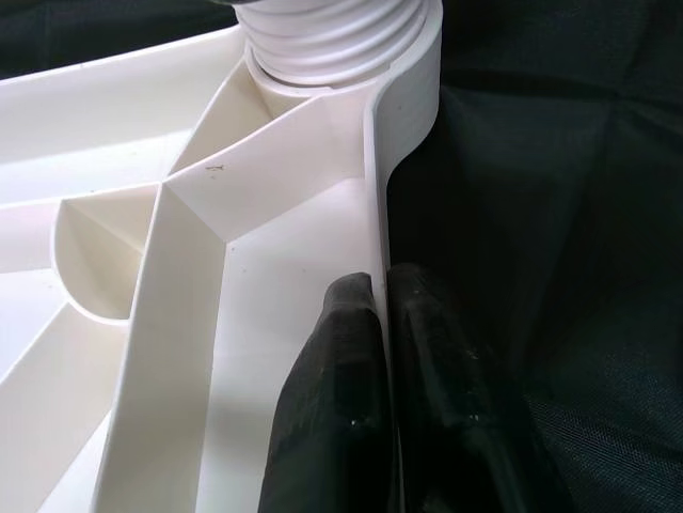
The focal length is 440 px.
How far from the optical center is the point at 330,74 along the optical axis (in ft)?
0.379

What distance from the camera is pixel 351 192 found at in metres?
0.147

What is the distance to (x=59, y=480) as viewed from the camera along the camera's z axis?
0.129m

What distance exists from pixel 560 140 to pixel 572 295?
0.054 meters

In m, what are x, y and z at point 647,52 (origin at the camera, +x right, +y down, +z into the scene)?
(0.103, -0.069, 0.147)

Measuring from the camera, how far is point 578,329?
11.0 cm

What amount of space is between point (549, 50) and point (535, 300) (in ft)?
0.324

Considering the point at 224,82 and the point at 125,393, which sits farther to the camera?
the point at 224,82

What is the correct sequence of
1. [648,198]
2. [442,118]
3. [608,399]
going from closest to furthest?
1. [608,399]
2. [648,198]
3. [442,118]

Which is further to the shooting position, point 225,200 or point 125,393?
point 225,200

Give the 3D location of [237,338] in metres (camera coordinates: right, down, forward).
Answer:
(-0.034, 0.026, 0.137)

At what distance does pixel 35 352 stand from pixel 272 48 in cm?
11.7

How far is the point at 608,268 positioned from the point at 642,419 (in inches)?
1.54

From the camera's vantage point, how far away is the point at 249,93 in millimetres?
161

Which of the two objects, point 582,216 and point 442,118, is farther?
point 442,118

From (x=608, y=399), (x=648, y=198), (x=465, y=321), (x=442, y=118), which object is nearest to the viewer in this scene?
(x=465, y=321)

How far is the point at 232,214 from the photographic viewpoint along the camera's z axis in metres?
0.150

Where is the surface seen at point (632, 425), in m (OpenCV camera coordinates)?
(0.065, 0.038, 0.097)

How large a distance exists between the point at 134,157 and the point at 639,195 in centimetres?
19.8

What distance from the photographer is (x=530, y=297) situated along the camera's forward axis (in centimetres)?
11.7

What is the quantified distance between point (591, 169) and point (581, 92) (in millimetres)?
33

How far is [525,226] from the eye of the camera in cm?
12.9

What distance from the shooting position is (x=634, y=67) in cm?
14.6
